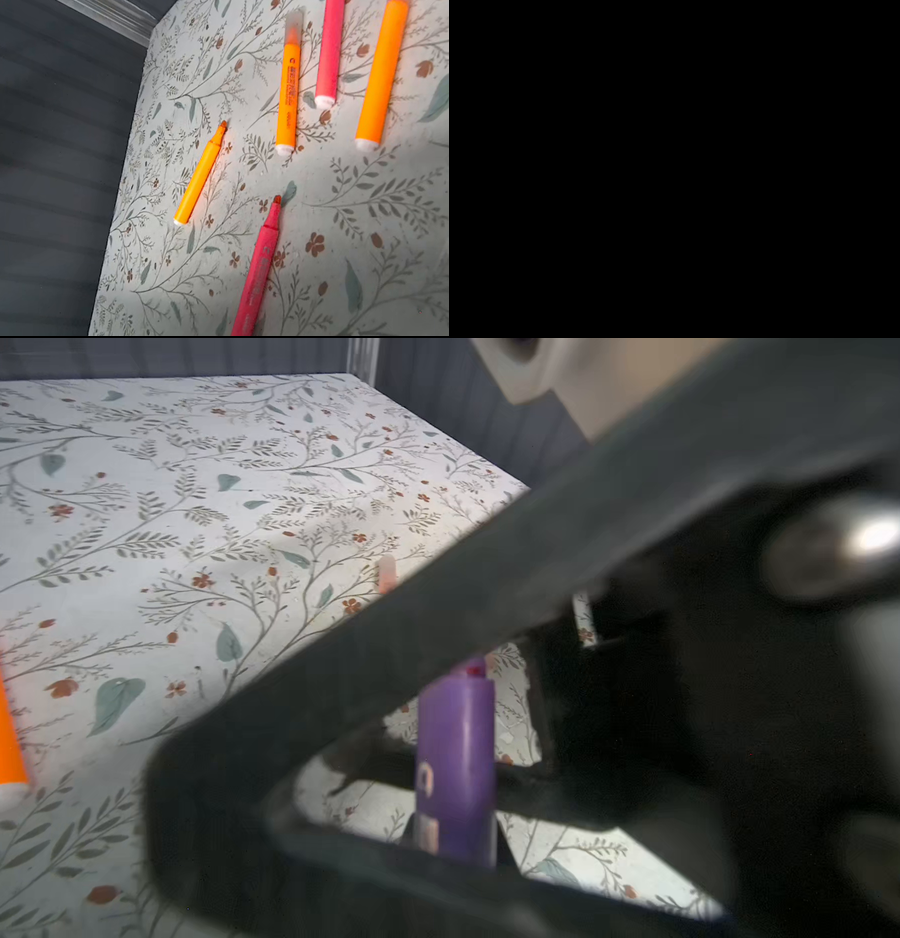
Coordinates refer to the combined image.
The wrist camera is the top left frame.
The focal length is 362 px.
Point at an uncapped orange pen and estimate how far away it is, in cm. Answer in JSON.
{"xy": [200, 175], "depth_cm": 40.1}
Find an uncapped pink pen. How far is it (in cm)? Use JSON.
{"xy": [257, 278], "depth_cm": 28.3}
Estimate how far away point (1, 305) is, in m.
0.561
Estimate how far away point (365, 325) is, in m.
0.212
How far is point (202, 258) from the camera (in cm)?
37.2
